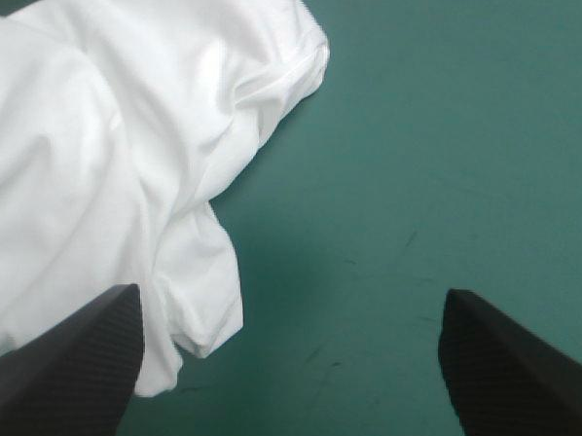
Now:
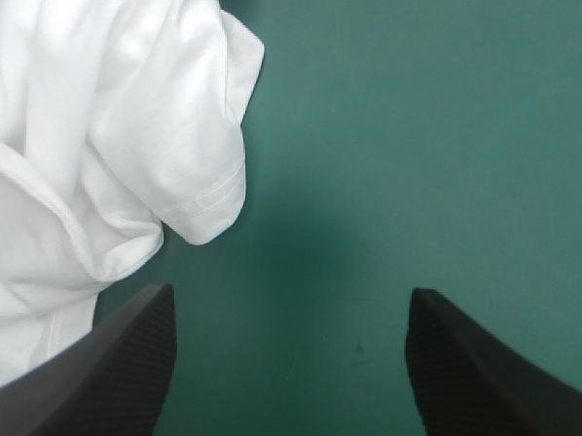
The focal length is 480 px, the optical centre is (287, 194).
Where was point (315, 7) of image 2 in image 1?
out of view
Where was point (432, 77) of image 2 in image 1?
[572, 23]
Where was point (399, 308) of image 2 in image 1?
[516, 211]
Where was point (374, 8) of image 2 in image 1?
out of view
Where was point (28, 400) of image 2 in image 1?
on the gripper
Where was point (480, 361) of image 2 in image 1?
on the gripper
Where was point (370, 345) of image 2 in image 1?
[486, 238]
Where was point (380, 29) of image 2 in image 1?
out of view
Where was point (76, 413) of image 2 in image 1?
on the gripper
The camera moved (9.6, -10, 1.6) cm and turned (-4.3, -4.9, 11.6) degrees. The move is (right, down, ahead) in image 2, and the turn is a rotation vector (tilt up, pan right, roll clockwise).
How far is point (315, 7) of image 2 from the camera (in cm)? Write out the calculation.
In image 1: out of view, so can't triangulate
Depth by eye ≈ 25.9 cm
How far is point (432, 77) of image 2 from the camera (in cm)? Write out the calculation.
In image 1: (572, 23)
Lens distortion: small
Corrected for the turn = (572, 23) rotated by (4.3, 4.9, -11.6) degrees = (593, -93)
Shift in y = -93 − 77 = -170 px
Pixels from centre = -93 − 194 = -287 px
Depth = (focal length × move down − pixels from centre × move ahead) ÷ shift = (480 × (-10) − (-287) × 1.6) ÷ (-170) = (-4800 − (-459.2)) ÷ (-170) = -4340.8 ÷ (-170) = 25.5 cm
